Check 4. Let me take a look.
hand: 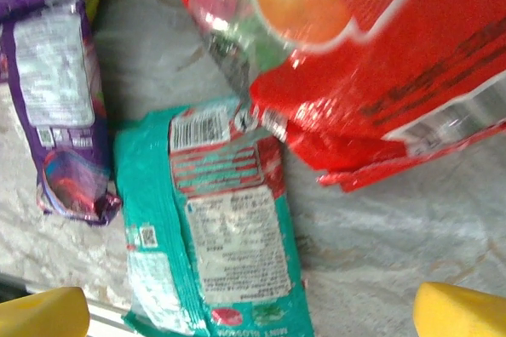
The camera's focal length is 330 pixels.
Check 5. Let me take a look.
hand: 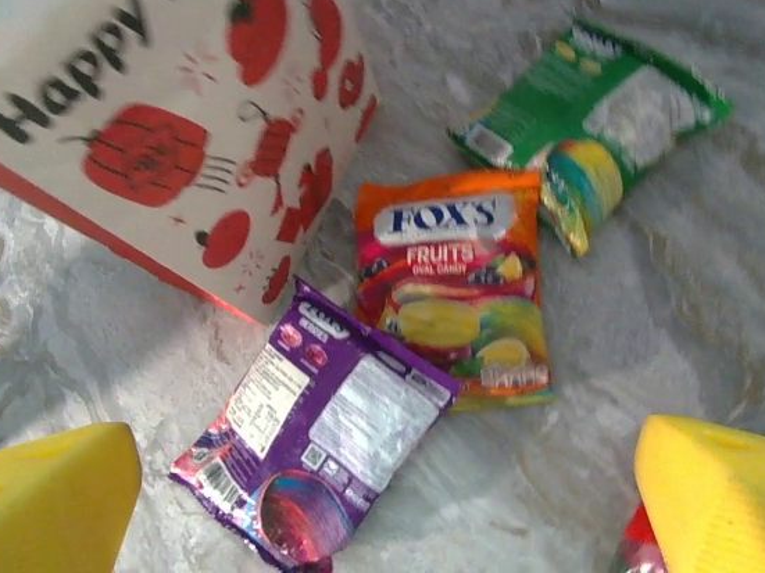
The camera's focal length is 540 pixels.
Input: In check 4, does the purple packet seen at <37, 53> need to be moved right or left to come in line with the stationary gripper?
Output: right
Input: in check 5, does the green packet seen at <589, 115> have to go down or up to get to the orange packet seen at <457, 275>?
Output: down
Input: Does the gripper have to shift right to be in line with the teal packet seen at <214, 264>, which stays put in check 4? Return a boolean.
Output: False
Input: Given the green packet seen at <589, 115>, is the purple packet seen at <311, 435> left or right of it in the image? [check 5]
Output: left
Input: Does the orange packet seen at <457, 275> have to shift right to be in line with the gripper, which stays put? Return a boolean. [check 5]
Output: False
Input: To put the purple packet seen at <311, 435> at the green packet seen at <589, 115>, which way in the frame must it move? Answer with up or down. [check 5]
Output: up
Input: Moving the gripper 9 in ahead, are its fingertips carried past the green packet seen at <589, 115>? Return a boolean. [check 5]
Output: False
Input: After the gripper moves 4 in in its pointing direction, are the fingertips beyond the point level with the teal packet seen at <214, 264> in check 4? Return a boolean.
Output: True
